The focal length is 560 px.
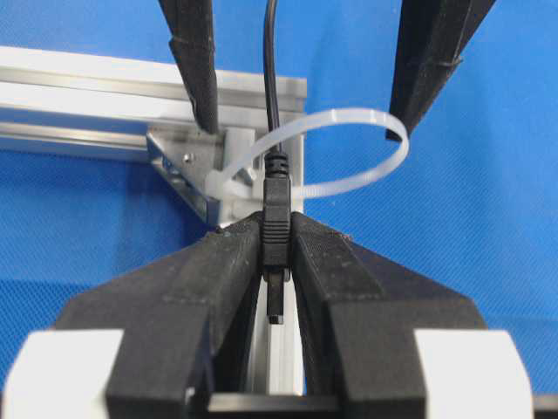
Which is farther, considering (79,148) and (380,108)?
(380,108)

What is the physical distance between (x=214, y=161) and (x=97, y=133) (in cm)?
4.7

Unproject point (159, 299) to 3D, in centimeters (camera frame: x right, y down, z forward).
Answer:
(-1.5, 1.3, 7.7)

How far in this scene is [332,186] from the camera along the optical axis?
0.182 meters

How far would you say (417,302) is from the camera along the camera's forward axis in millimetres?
74

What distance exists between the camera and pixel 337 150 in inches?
9.41

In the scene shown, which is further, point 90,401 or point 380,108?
point 380,108

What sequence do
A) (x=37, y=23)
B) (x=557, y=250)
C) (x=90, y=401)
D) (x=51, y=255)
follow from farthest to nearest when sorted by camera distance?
(x=37, y=23), (x=557, y=250), (x=51, y=255), (x=90, y=401)

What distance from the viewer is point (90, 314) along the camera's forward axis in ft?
0.241

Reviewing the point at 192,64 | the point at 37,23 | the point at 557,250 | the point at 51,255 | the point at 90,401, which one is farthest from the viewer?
the point at 37,23

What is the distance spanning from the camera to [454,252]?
22.1 centimetres

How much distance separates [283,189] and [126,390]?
3.90 inches

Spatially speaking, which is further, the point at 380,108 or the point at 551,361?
the point at 380,108

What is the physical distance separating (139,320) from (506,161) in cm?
22.0

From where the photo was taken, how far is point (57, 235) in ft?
0.660

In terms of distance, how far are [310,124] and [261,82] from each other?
2.52 inches

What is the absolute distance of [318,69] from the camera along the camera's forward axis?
261 millimetres

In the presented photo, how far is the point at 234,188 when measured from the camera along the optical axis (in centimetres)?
18.0

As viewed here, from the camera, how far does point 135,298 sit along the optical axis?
0.077 meters

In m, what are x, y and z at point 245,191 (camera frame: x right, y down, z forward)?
(-0.008, -0.005, 0.181)

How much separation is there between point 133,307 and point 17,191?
0.508 feet

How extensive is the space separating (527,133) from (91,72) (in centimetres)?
19.6

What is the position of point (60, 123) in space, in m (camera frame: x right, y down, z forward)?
(-0.076, -0.030, 0.202)
